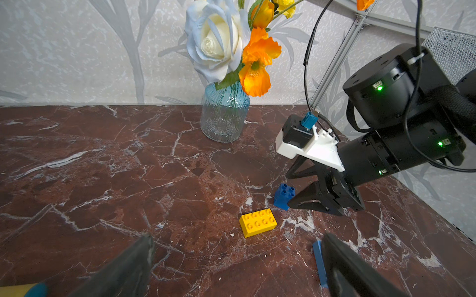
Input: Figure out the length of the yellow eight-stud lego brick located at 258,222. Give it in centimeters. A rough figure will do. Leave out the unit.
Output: 7
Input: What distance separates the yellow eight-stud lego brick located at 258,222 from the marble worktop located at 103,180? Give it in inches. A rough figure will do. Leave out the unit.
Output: 12
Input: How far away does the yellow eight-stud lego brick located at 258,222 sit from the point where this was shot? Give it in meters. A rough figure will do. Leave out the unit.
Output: 0.31
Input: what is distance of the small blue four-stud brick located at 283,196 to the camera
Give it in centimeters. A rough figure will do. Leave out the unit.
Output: 35
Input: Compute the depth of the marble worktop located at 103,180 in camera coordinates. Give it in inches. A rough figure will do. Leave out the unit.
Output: 12
